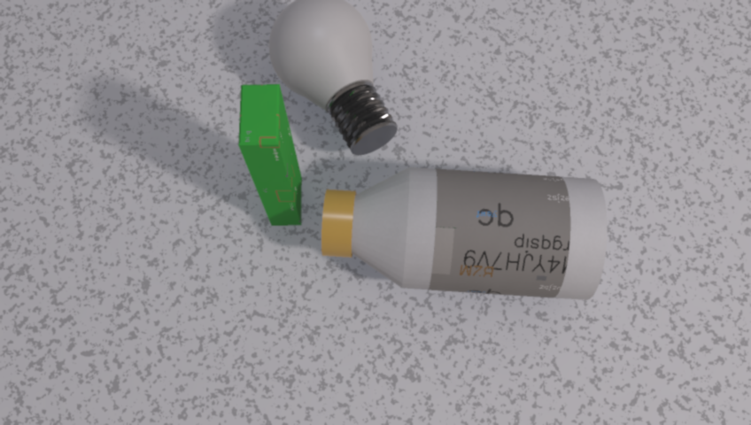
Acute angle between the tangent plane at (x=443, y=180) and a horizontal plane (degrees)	34
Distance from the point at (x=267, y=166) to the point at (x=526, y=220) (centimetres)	10.8
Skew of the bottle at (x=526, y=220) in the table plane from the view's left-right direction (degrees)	4
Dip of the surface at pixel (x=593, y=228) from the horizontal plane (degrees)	8
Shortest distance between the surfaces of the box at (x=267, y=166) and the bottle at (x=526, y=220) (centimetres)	1.4
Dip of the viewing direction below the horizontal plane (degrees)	71
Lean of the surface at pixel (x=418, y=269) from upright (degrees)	32
